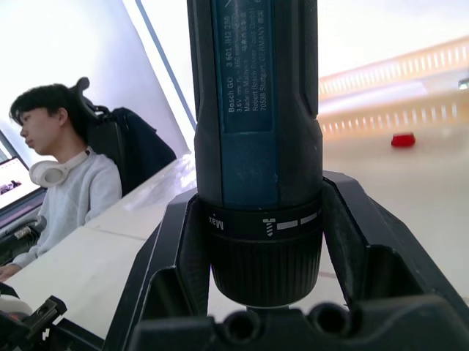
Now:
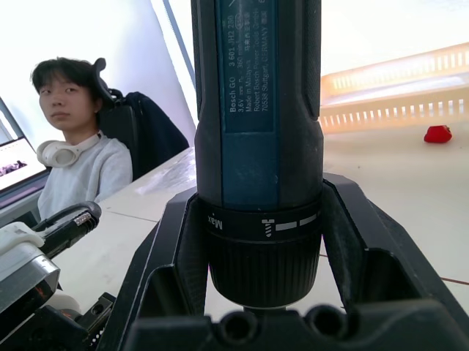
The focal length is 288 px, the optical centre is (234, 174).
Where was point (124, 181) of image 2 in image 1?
[113, 198]
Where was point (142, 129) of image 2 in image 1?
[129, 144]
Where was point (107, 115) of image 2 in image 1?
[94, 131]
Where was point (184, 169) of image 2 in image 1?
[170, 182]
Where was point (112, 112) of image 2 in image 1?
[99, 129]
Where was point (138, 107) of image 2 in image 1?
[123, 123]
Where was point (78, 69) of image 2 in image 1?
[62, 90]
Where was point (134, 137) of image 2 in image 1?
[121, 152]
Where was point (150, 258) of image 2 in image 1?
on the gripper
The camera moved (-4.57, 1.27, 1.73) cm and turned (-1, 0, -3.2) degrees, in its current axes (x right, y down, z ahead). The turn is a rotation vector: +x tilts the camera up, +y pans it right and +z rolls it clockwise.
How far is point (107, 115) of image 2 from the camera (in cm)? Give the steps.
Match in image 1: (94, 131)
Lens distortion: small
With the camera's turn undone = (94, 131) rotated by (1, 0, 3.2) degrees = (96, 118)
Shift in x = 96 - 107 = -11 px
Pixels from centre = 96 - 234 = -138 px
Depth = (focal length * move right - pixels from centre * move ahead) / shift = (288 * (-4.57) - (-138) * 1.73) / (-11) = (-1316.16 - (-238.74)) / (-11) = -1077.42 / (-11) = 97.9 cm
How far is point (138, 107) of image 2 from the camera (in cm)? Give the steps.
Match in image 1: (123, 123)
Lens distortion: small
With the camera's turn undone = (123, 123) rotated by (1, 0, 3.2) degrees = (126, 112)
Shift in x = 126 - 138 = -12 px
Pixels from centre = 126 - 234 = -108 px
Depth = (focal length * move right - pixels from centre * move ahead) / shift = (288 * (-4.57) - (-108) * 1.73) / (-12) = (-1316.16 - (-186.84)) / (-12) = -1129.32 / (-12) = 94.1 cm
